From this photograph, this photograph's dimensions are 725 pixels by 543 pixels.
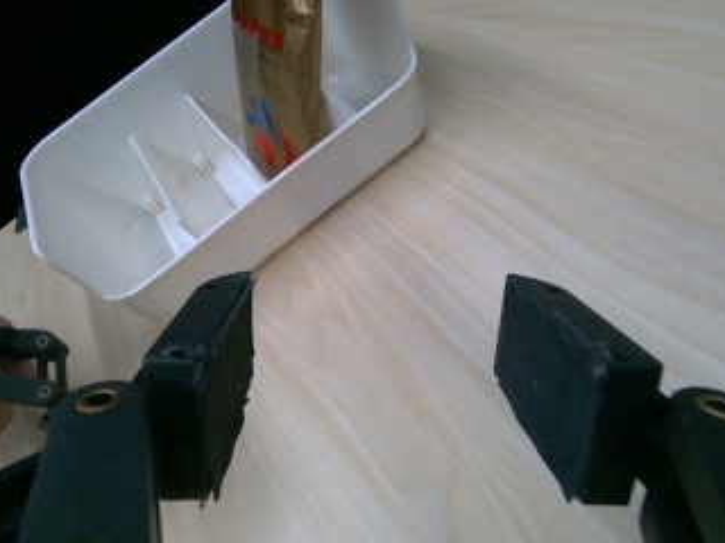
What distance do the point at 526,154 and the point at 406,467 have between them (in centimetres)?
17.9

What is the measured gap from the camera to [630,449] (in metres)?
0.073

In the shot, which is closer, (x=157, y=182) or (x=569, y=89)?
(x=569, y=89)

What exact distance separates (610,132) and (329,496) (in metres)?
0.231

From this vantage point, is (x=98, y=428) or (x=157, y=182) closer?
(x=98, y=428)

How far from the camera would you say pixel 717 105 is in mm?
254

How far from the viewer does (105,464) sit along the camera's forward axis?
0.053 metres

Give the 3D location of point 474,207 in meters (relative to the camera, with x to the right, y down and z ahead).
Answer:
(0.060, -0.035, 0.272)

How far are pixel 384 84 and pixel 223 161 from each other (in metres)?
0.135

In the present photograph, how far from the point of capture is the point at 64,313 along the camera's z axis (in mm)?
356

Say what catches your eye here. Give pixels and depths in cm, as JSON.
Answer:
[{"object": "packet", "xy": [286, 78], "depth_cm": 26.1}, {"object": "bin", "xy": [347, 125], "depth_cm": 26.7}]

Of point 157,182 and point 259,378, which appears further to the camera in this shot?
point 157,182

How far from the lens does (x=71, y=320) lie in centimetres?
34.8

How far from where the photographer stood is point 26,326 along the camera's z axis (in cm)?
36.4

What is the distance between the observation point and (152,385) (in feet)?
0.220

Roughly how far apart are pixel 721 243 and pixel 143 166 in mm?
345

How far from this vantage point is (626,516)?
0.172 metres

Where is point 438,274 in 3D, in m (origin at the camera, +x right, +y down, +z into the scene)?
(0.038, 0.002, 0.255)
